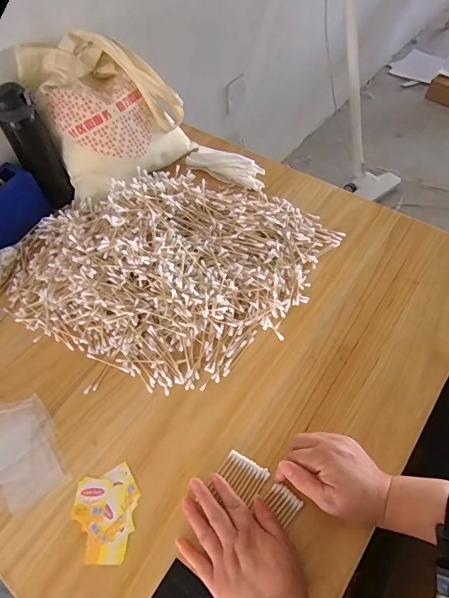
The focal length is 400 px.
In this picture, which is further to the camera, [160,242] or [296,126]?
[296,126]

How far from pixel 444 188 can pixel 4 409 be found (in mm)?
1539

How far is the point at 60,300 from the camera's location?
61.5cm

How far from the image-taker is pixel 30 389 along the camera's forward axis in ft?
1.830

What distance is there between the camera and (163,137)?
30.14 inches

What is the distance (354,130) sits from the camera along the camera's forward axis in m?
1.361

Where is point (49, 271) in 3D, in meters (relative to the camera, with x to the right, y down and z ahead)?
(-0.283, -0.044, 0.643)

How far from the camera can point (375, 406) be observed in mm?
519

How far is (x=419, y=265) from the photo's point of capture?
2.094 ft

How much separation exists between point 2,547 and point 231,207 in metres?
0.586

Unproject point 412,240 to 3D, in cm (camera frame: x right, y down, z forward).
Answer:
(32.0, -9.9, 67.2)

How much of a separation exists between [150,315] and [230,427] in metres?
0.199

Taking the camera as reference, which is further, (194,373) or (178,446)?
(194,373)

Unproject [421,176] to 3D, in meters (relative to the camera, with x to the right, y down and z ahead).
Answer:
(0.738, -0.457, 1.475)

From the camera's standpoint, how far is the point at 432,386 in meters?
0.532

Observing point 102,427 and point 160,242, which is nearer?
point 102,427

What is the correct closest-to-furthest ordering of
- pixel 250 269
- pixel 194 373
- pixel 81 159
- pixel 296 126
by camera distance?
pixel 194 373
pixel 250 269
pixel 81 159
pixel 296 126

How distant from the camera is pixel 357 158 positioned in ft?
4.610

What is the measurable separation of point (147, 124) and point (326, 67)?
768 millimetres

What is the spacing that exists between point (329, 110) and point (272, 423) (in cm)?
122.7

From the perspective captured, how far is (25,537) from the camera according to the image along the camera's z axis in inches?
17.86

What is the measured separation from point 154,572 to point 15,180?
0.625 metres

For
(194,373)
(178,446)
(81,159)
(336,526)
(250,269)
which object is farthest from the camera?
(81,159)
